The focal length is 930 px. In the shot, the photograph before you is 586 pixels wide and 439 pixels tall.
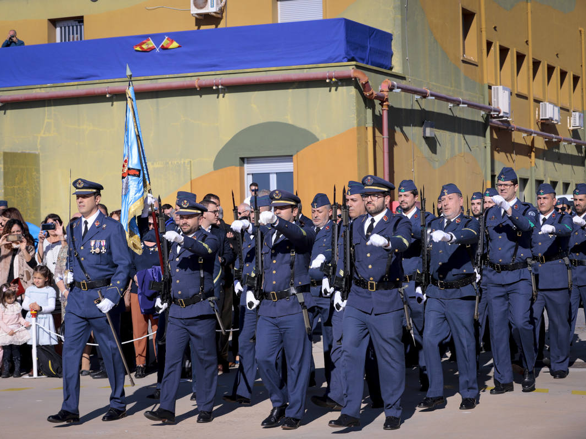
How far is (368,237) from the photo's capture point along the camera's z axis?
327 inches

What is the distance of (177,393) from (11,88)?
1233cm

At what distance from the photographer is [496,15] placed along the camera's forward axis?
2487 cm

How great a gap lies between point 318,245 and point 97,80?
10778 millimetres

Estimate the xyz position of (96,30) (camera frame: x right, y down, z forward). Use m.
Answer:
(-4.55, -4.39, 21.44)

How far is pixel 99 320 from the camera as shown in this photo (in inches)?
345

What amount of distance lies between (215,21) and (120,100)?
9.61ft

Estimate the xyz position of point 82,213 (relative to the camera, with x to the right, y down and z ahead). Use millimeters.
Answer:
(-2071, -57, 9102)

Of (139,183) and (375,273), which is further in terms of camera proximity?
(139,183)

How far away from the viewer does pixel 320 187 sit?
58.9 feet

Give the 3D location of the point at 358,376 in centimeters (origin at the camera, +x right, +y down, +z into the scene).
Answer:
(57, 136, 806)

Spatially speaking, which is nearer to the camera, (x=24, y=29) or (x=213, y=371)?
(x=213, y=371)

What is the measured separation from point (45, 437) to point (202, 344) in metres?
1.63

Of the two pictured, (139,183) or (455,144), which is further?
(455,144)

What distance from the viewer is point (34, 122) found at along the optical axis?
19.8m

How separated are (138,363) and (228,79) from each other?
318 inches

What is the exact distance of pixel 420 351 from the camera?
1028 cm

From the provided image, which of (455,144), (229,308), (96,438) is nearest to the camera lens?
(96,438)

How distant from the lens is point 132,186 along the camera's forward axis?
11891mm

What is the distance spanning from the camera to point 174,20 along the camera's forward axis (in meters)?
20.7

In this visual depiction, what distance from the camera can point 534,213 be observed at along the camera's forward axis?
32.6 ft

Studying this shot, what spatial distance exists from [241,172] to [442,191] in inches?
369

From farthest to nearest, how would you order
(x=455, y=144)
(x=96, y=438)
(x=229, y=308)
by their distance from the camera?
(x=455, y=144)
(x=229, y=308)
(x=96, y=438)
